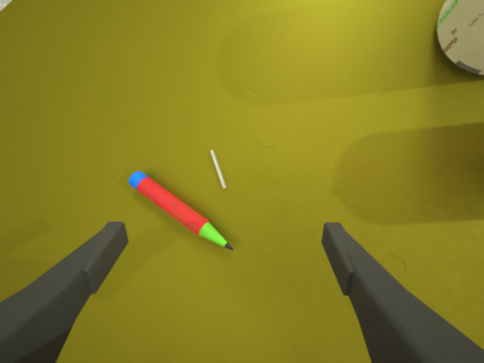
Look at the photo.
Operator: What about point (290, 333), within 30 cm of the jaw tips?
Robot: Yes
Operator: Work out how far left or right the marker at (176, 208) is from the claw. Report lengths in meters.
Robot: left by 0.047
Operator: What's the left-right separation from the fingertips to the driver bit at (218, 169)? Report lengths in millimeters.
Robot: left by 12
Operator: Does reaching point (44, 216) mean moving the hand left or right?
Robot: left
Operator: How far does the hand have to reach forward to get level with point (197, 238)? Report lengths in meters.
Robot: 0.077
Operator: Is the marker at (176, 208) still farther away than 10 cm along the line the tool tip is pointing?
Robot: No
